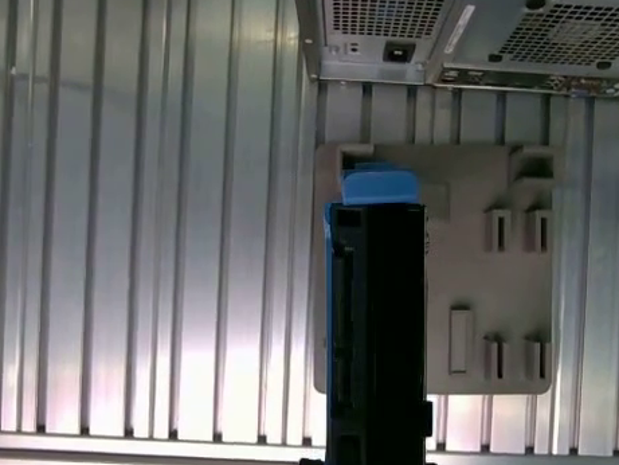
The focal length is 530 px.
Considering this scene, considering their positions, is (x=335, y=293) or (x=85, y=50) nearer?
(x=335, y=293)

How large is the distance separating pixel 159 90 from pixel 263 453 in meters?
0.336

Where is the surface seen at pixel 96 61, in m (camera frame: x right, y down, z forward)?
(-0.189, -0.151, 0.494)

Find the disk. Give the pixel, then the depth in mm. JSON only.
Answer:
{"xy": [375, 323], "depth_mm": 126}

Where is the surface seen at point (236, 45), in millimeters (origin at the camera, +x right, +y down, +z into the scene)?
(-63, -165, 488)

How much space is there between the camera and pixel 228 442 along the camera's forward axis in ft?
1.531

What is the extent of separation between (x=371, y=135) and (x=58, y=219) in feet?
0.946

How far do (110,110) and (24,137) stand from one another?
8.1cm

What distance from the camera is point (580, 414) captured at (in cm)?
45.0

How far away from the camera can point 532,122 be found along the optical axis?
18.46 inches

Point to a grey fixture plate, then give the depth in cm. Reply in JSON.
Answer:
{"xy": [489, 294], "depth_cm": 45.3}

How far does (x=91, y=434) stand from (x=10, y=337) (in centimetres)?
11.4

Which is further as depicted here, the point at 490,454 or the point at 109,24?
the point at 109,24

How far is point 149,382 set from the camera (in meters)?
0.472

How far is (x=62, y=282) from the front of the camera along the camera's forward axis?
48.3 cm

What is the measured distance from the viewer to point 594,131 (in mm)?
465

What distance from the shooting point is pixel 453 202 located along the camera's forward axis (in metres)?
0.461

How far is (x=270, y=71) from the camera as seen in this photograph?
48.5 cm
